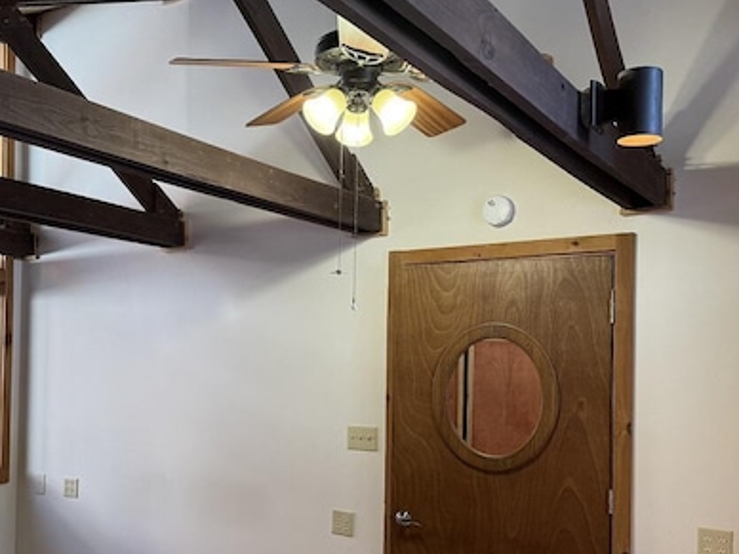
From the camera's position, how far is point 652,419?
131 inches

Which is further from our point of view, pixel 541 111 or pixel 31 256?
pixel 31 256

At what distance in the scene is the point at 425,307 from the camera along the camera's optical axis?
12.4ft

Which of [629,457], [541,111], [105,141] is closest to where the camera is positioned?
[541,111]

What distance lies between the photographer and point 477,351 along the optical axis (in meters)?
3.66

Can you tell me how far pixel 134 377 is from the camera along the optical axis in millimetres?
4689

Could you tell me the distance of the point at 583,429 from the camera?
3.42 metres

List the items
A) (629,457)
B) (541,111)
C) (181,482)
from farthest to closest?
(181,482) > (629,457) > (541,111)

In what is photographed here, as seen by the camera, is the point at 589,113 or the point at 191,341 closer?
the point at 589,113

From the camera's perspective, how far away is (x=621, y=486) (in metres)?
3.33

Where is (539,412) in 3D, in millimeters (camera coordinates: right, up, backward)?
(700, -561, -3502)

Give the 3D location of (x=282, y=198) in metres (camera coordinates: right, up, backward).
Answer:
(-0.37, 0.33, -3.58)

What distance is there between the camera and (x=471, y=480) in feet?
11.8

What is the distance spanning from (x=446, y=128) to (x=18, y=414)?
3556mm

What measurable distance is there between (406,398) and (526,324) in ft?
2.09

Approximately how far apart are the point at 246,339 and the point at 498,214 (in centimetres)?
147

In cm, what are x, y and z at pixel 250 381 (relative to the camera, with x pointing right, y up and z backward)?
(-61, -54, -429)

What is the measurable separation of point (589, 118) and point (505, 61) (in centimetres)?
58

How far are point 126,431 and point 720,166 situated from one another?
3291mm

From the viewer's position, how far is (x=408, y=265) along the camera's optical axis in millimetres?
3862

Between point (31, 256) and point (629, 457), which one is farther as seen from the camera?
point (31, 256)

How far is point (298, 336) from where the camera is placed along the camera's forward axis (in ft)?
13.7

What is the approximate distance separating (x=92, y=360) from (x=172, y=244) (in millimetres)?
950
